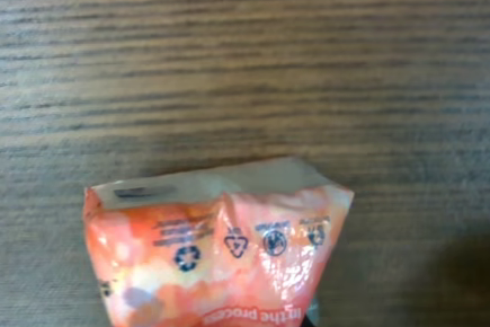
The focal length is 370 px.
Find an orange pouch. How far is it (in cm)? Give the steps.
Position in the image: (212, 239)
Opposite edges: (105, 302), (322, 271)
Span in pixels = √((322 − 105)² + (302 − 271)²) = 219 px
Actual span ≈ 4.2 cm
Depth = focal length × actual span ÷ span in pixels = 370 × 4.2 ÷ 219 = 7.1 cm
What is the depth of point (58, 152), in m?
0.10
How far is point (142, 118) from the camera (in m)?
0.09
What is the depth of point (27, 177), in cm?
9.7
